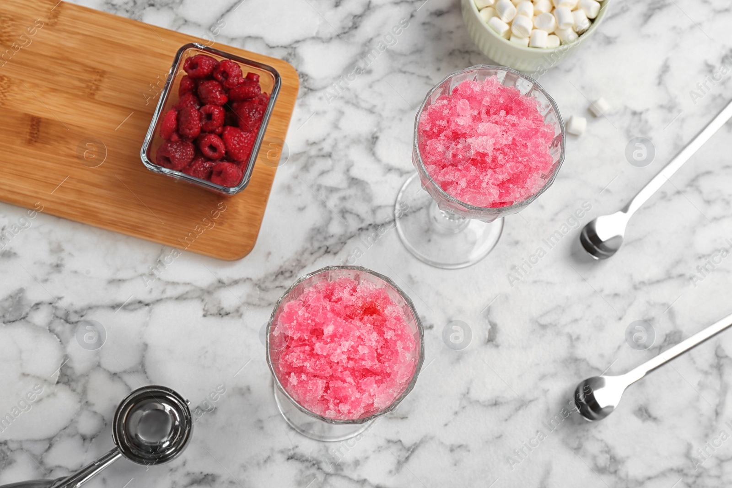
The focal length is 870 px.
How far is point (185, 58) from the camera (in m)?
0.620
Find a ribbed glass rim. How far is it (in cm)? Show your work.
Location: (416, 368)
Endpoints: (281, 296), (413, 388)
Size in the image = √((413 − 281)² + (388 − 296)²) = 161 px
Actual size ≈ 10.3 cm
Depth = focal length × actual size / size in the image = 870 × 10.3 / 161 = 55.7 cm
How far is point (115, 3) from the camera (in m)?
0.648
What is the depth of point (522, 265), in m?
0.646
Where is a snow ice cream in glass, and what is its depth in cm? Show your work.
Location: (476, 163)
Endpoints: (424, 261), (523, 75)
Size in the image = √((523 − 424)² + (261 − 75)²) = 211 px
Actual size ≈ 14.0 cm
Depth = focal length × actual size / size in the image = 870 × 14.0 / 211 = 57.7 cm
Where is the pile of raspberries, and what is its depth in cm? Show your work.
Location: (213, 121)
Endpoints: (197, 177), (229, 60)
Size in the image = √((229 − 197)² + (177 − 60)²) = 121 px
Actual size ≈ 8.4 cm
Depth = focal length × actual size / size in the image = 870 × 8.4 / 121 = 60.4 cm
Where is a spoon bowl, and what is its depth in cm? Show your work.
Location: (599, 396)
Endpoints: (578, 409), (625, 379)
Size in the image = √((625 − 578)² + (409 − 379)²) = 56 px
Actual size ≈ 4.0 cm
Depth = focal length × actual size / size in the image = 870 × 4.0 / 56 = 62.1 cm
